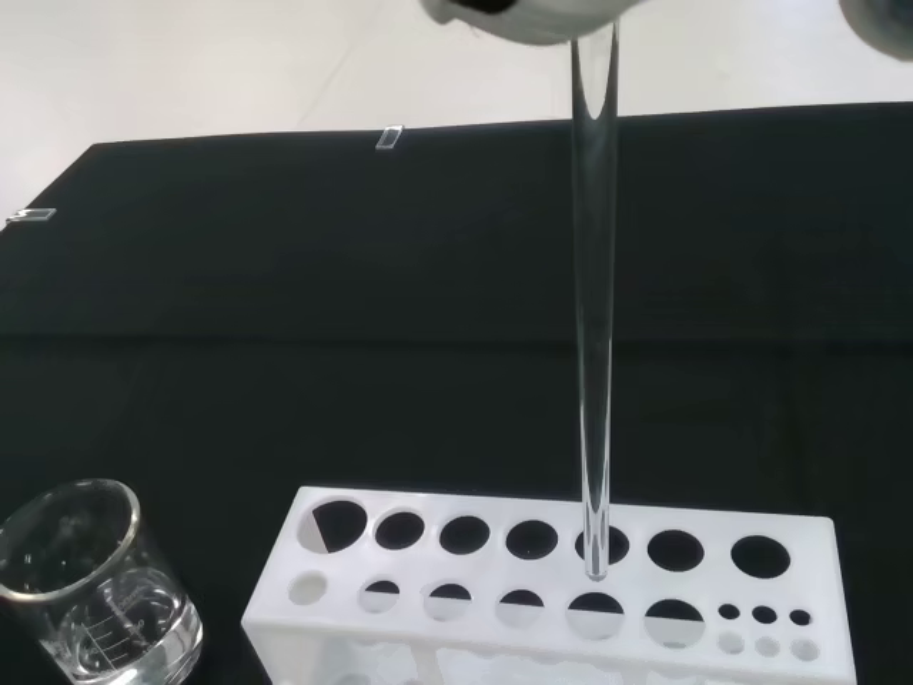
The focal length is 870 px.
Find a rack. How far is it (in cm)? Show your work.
Location: (799, 548)
Opposite edges: (256, 585), (842, 585)
Apparent span = 842 - 256 = 586 px
Physical span ≈ 22.4 cm
Distance from the camera = focal length · physical span / apparent span = 870 · 22.4 / 586 = 33.3 cm
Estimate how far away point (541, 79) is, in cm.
247.5
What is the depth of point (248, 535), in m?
0.50
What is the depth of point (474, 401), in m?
0.56
